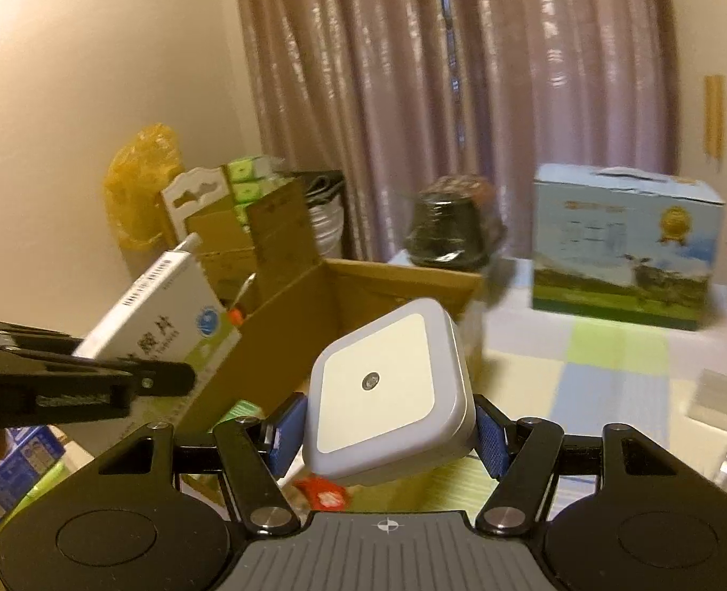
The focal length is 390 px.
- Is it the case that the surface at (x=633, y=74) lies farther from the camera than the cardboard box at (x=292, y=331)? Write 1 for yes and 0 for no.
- 1
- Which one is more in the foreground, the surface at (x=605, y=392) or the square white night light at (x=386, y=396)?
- the square white night light at (x=386, y=396)
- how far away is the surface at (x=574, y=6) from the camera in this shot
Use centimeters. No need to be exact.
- 96 centimeters
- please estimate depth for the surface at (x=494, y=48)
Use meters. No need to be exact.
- 1.17 meters
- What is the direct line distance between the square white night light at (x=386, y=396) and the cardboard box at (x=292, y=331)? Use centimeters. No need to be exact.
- 36 centimeters
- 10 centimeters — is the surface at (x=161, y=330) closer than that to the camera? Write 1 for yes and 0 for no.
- 0
